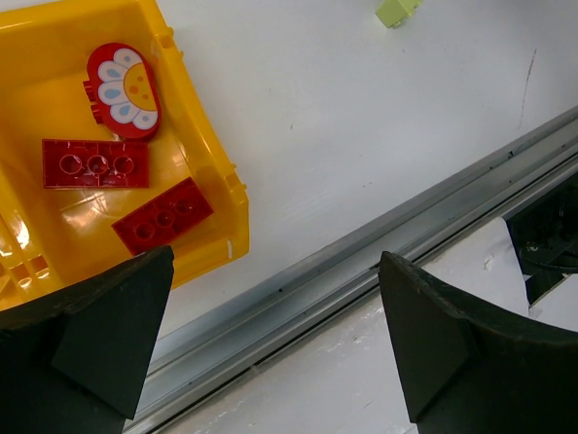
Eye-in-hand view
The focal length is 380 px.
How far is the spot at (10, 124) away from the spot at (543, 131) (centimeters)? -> around 53.9cm
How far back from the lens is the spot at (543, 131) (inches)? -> around 18.2in
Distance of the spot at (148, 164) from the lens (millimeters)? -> around 264mm
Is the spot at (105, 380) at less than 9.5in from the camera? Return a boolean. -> true
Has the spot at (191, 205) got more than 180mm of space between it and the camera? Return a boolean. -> true
